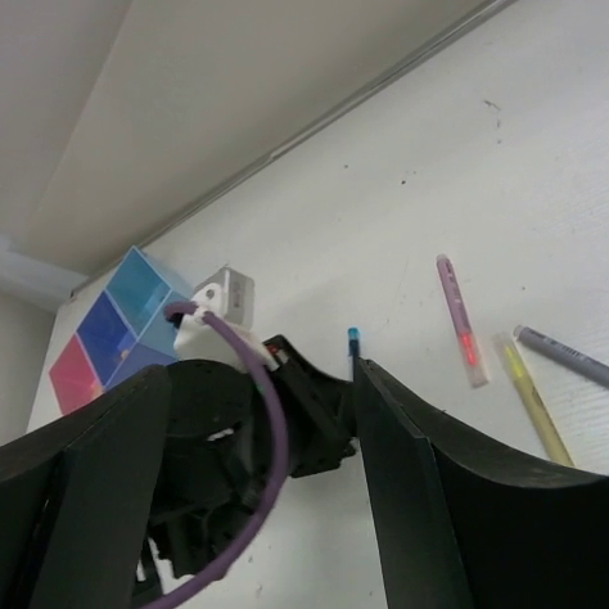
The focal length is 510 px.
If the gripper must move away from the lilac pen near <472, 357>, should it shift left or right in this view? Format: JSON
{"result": "left"}
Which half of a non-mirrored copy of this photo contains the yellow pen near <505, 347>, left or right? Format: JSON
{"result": "right"}
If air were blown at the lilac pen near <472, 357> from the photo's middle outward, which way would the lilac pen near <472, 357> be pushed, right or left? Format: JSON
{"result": "right"}
